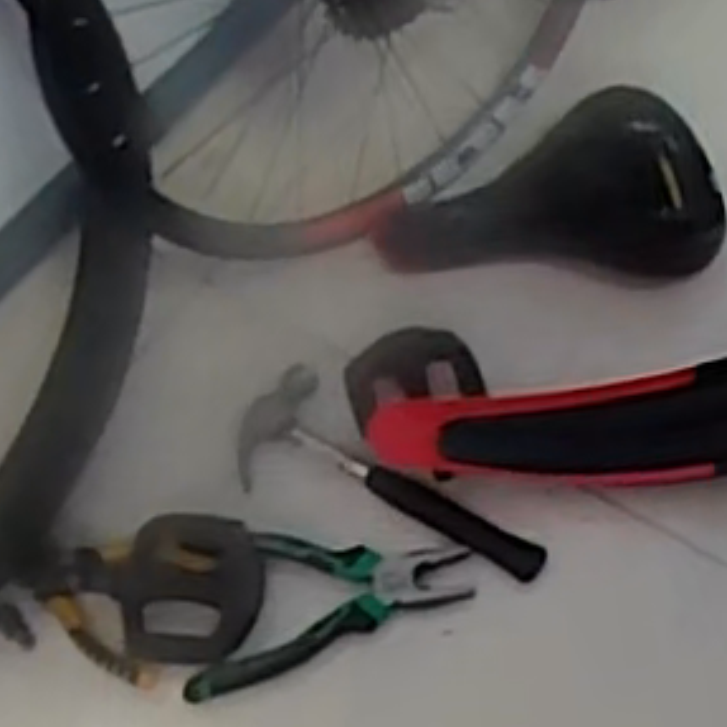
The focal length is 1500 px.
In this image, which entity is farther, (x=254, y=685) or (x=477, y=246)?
(x=477, y=246)

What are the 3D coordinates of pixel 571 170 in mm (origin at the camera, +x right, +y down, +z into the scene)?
(149, -138, 1060)

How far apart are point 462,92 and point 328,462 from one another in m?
0.29

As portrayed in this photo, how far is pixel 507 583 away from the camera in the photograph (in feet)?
3.13

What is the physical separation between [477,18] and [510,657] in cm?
43.5

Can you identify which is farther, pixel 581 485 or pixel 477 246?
pixel 477 246

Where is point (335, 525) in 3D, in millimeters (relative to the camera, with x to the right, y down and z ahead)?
(-17, 105, 999)

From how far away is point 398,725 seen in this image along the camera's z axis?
0.94 metres

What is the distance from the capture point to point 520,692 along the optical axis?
36.92 inches

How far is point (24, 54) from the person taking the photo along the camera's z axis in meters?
0.94

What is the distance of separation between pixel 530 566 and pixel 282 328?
9.66 inches

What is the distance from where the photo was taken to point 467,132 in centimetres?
110.5

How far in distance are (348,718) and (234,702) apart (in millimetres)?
70

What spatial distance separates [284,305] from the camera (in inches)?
41.58

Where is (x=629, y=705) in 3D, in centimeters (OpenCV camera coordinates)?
(16.4, 20.9, 92.6)

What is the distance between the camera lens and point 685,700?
3.018 feet

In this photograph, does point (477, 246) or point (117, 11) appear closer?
point (117, 11)

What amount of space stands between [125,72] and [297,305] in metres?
0.20

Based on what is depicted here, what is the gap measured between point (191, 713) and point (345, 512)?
15.7cm

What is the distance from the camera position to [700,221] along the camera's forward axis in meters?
1.05

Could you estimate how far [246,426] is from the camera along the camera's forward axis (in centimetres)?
103.2
